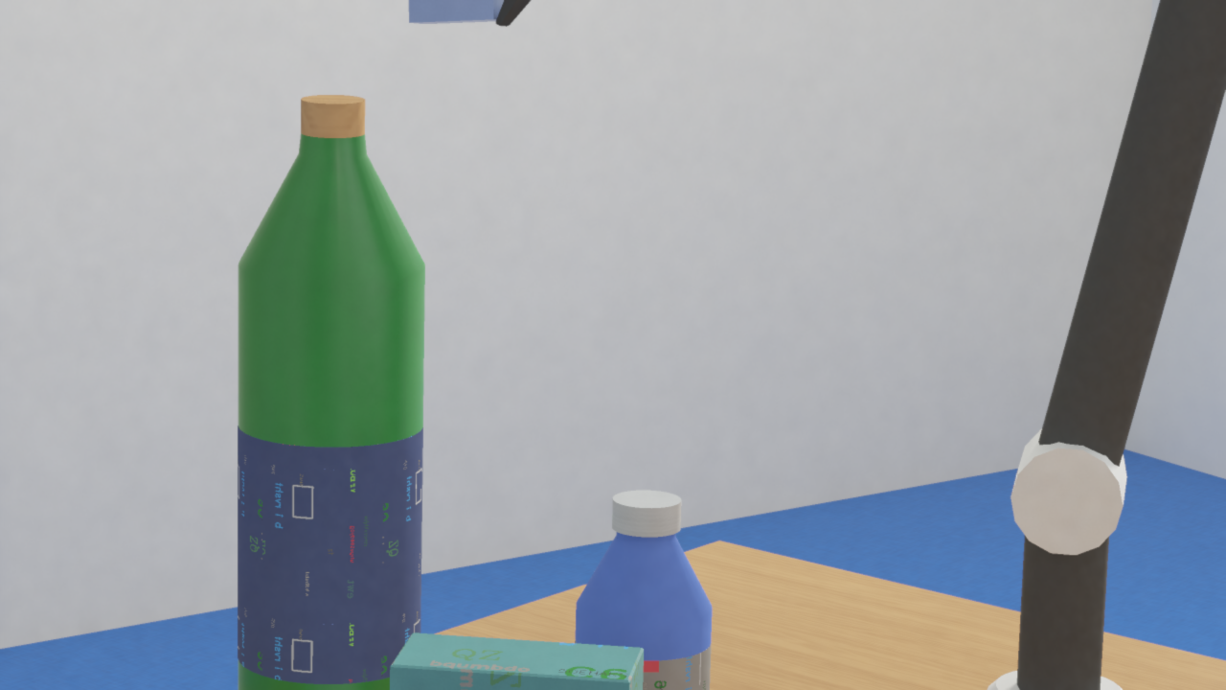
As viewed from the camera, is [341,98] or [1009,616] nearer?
[341,98]

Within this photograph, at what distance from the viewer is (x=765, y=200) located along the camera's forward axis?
5344mm

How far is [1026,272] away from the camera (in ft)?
18.775

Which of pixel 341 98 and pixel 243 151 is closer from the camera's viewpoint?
pixel 341 98

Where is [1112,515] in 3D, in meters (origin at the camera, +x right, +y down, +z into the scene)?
(0.233, 0.079, 1.559)

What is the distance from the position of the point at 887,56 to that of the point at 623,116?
53.9 cm

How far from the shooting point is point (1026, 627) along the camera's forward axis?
1.596 meters

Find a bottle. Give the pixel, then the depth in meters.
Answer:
[649,595], 1.440 meters

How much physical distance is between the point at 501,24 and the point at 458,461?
11.536 ft

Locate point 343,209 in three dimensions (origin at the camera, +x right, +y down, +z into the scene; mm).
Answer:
(-124, -63, 1540)

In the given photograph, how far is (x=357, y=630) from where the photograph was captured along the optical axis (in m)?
1.569

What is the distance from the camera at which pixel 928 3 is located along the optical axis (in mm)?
5473

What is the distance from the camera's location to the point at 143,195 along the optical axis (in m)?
4.665

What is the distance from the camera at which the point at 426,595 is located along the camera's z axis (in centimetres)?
496.6

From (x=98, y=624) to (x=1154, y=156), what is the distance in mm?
3402

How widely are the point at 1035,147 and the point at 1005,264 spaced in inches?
8.14

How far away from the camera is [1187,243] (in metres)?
5.776

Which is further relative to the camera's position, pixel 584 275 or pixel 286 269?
pixel 584 275
